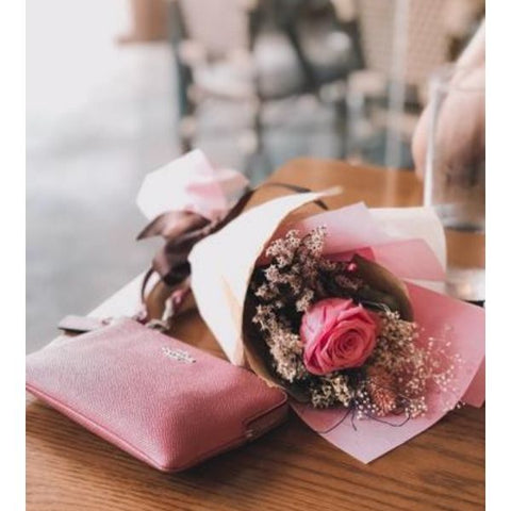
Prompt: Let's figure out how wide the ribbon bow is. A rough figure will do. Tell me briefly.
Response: That'd be about 11 cm.

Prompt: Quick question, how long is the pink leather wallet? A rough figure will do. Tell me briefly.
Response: It measures roughly 14 cm.

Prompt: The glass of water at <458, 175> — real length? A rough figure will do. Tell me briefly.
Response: around 16 cm

